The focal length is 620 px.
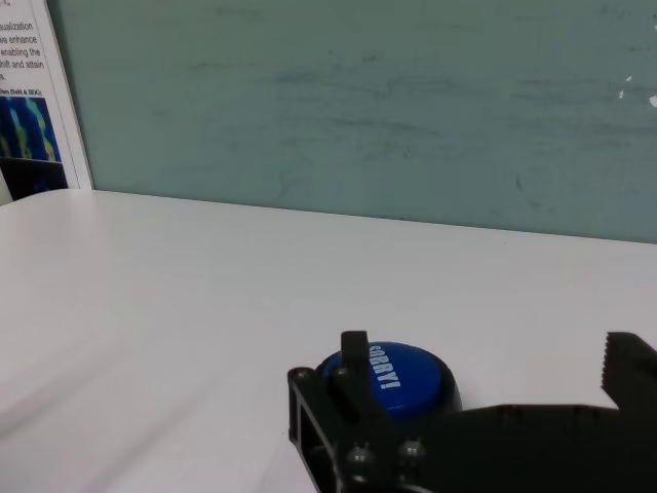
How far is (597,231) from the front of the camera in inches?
22.94

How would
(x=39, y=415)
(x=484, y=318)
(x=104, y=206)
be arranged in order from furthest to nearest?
(x=104, y=206)
(x=484, y=318)
(x=39, y=415)

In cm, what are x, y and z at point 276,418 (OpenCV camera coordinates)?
(-3.6, 9.6, 36.8)

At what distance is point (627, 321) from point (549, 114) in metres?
0.207

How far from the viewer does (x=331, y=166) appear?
67.1 centimetres

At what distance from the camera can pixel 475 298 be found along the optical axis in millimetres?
491

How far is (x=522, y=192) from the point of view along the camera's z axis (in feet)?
1.957

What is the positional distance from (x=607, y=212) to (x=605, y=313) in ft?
0.490

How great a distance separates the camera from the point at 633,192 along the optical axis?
55.6 cm

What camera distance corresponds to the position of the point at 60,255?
2.078 feet

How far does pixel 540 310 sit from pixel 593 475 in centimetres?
37.7

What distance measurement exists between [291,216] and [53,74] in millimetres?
353

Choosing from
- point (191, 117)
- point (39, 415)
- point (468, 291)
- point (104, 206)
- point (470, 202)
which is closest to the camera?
point (39, 415)

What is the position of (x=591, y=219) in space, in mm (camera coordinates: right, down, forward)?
(235, -33, 580)

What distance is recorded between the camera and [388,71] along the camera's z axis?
1.980 feet

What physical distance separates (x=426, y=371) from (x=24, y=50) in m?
0.695

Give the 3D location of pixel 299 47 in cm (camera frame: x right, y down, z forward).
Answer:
(-3.9, -21.0, 63.3)

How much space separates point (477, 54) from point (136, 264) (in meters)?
0.374

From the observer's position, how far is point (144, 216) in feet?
2.403

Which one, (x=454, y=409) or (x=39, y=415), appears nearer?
(x=454, y=409)

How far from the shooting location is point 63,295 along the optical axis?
21.49 inches

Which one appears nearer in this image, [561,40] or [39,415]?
[39,415]

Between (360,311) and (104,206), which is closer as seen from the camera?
(360,311)
